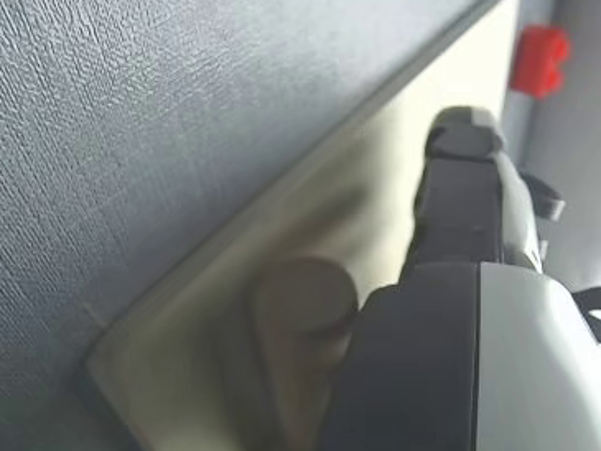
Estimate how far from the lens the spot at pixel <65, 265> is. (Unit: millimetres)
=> about 103 millimetres
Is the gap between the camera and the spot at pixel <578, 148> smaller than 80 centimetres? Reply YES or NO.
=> YES
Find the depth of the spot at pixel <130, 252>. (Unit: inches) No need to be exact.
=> about 4 inches
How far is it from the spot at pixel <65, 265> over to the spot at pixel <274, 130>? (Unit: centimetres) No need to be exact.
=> about 6 centimetres
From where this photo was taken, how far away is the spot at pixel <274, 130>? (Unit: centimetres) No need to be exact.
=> about 14 centimetres
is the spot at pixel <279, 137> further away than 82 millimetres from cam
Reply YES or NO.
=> YES
